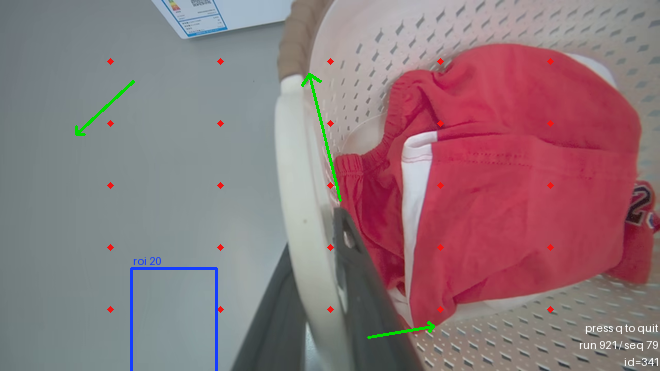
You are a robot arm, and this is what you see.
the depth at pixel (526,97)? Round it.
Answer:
15cm
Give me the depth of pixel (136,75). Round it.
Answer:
25cm
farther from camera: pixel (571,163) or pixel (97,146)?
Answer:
pixel (97,146)
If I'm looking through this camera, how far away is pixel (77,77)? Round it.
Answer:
26cm
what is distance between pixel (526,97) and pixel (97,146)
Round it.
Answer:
36cm
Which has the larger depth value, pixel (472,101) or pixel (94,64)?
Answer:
pixel (94,64)
